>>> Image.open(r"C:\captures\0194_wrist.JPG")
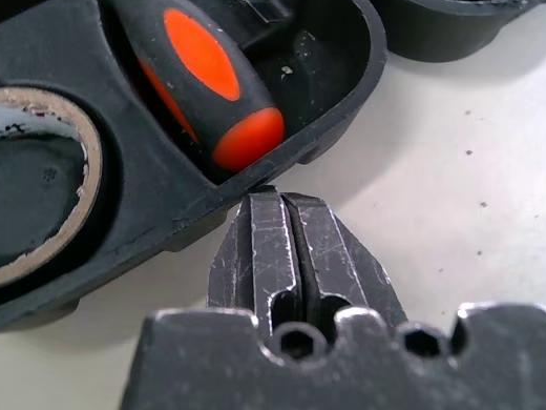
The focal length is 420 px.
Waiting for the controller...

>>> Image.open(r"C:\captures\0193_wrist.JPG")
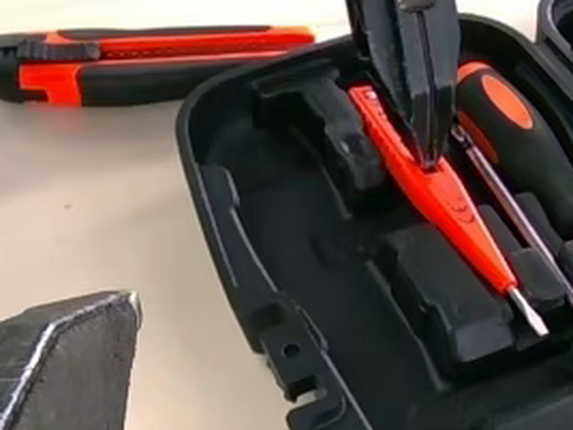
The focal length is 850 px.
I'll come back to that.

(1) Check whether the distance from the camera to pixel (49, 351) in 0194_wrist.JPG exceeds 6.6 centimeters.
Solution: yes
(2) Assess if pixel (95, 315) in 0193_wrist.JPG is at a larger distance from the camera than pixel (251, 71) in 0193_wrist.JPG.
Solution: no
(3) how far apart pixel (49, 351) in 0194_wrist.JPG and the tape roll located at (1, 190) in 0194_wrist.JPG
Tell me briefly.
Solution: Best guess: 4.7 centimeters.
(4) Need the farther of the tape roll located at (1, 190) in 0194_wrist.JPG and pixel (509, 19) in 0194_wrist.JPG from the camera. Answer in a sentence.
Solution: It would be pixel (509, 19) in 0194_wrist.JPG.
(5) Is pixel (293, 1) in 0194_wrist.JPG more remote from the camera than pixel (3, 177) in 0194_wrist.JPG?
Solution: yes
